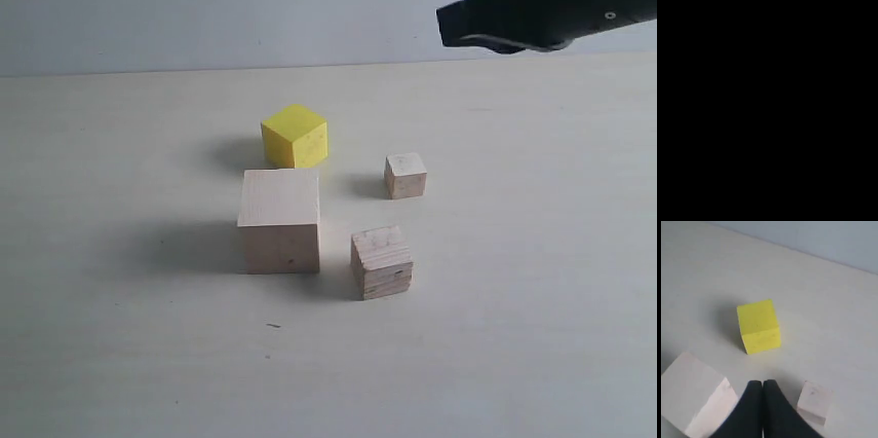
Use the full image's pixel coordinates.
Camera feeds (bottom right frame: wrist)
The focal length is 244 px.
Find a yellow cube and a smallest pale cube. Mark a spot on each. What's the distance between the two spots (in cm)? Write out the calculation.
Yellow cube: pixel (758, 325), depth ≈ 37.9 cm
Smallest pale cube: pixel (815, 402), depth ≈ 33.3 cm
Difference in the image plane ≈ 13.0 cm
Depth difference = 37.9 − 33.3 = 4.6 cm
Straight-line distance = √(difference in the image plane² + depth difference²) = √(13.0² + 4.6²) = 13.8 cm
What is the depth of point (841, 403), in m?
0.365
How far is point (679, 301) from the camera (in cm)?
51.3
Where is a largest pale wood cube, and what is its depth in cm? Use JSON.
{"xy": [688, 392], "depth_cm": 31.5}
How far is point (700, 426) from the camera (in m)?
0.312
